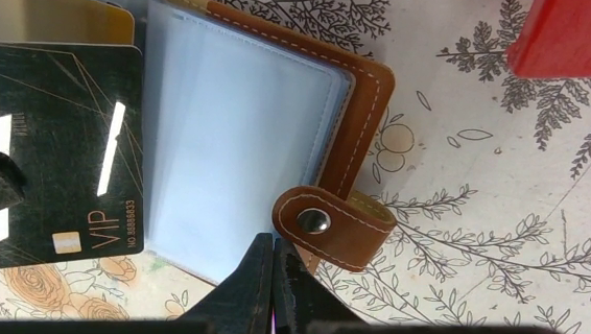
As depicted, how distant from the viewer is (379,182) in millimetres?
149

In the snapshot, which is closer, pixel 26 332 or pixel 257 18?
pixel 26 332

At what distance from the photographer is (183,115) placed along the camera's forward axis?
141 millimetres

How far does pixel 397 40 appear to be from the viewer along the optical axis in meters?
0.13

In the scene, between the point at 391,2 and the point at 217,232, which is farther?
the point at 217,232

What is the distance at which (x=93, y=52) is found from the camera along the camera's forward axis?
0.406ft

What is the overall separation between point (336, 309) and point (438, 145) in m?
0.07

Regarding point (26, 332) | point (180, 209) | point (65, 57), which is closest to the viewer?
point (26, 332)

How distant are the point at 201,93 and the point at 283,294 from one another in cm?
7.1

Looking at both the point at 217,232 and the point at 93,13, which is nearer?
the point at 93,13

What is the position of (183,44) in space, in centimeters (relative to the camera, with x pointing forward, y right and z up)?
(13.1, -3.3, 3.6)

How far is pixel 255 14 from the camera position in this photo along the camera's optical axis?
13.5cm

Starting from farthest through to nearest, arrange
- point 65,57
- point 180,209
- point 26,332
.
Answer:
point 180,209
point 65,57
point 26,332

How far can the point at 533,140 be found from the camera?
131 millimetres

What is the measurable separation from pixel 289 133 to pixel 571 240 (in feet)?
0.31

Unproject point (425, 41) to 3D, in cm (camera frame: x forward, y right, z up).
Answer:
(12.7, 3.5, 3.4)

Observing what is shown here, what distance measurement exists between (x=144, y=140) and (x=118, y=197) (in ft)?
0.07

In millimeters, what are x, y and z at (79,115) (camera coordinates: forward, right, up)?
(130, -63, 15)

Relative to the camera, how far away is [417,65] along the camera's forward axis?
0.427 ft

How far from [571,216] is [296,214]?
3.30 inches

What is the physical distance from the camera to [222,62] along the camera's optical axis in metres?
0.13

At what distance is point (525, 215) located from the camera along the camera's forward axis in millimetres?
141
